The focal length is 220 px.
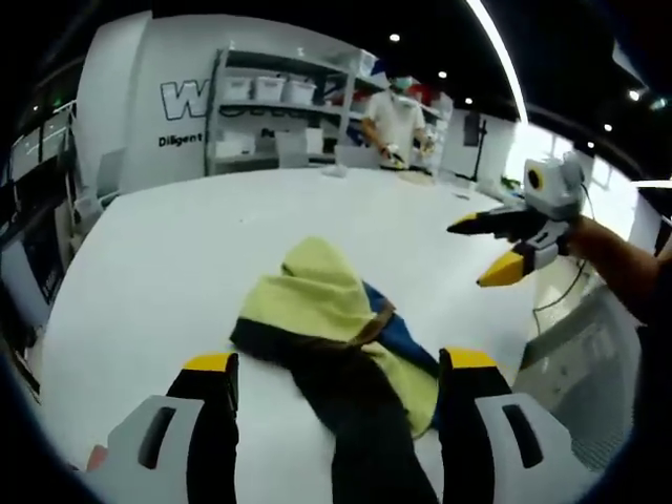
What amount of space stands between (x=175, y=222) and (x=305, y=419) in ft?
1.701

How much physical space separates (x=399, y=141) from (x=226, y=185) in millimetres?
1339

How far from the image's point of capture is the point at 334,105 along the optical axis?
8.086 feet

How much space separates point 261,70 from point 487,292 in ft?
9.771

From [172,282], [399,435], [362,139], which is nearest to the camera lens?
[399,435]

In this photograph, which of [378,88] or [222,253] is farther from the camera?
[378,88]

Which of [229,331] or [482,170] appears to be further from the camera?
[482,170]

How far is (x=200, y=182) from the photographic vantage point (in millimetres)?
764

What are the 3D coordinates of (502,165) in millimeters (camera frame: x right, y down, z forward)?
(3719, -1980, 3865)

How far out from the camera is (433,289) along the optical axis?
35.6cm

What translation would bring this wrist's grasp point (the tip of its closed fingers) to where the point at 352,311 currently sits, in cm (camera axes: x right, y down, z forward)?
(1.5, 1.6, 11.9)

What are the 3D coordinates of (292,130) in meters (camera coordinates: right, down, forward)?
(-0.641, -1.598, 2.604)

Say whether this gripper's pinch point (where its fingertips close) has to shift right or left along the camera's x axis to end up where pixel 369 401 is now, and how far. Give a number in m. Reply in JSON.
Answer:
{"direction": "right", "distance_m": 0.028}

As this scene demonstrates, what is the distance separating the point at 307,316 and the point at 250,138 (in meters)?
2.381

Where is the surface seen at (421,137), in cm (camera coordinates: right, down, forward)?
(65.3, -92.6, 155.5)

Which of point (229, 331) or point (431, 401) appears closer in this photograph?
point (431, 401)

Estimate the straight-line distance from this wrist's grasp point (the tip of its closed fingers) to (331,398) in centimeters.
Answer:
9.8

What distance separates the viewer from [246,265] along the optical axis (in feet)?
1.126

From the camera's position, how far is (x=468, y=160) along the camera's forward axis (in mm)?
4214

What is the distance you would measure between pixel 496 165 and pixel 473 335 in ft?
17.839

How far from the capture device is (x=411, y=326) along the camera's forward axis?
0.911 feet

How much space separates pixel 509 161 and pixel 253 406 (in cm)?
578.7

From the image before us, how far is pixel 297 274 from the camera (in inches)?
10.85

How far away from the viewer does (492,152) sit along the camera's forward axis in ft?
12.893

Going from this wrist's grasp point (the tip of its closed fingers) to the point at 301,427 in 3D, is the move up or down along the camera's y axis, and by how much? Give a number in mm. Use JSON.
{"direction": "down", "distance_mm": 104}

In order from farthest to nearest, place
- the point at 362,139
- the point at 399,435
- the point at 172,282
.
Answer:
the point at 362,139 → the point at 172,282 → the point at 399,435

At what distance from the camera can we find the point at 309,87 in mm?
1867
